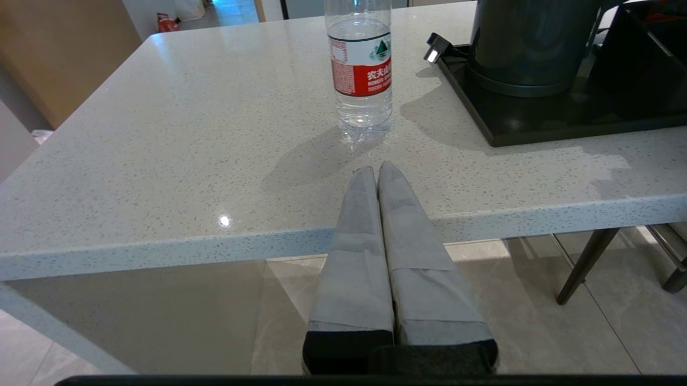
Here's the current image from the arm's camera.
Query: Camera distance of the counter seen at column 188, row 139?
[A] 0.921 m
[B] 0.425 m
Result: [B]
Query: What distance separates the spot at pixel column 70, row 258 from the camera?
[A] 0.465 m
[B] 0.320 m
Result: [B]
Query: What's the depth of the spot at pixel column 545, row 316 in this frame?
[A] 1.981 m
[B] 1.104 m
Result: [B]
Query: Quick check: how far is the counter seen at column 188, row 139 from the spot at pixel column 77, row 184?
[A] 0.059 m
[B] 0.127 m
Result: [B]
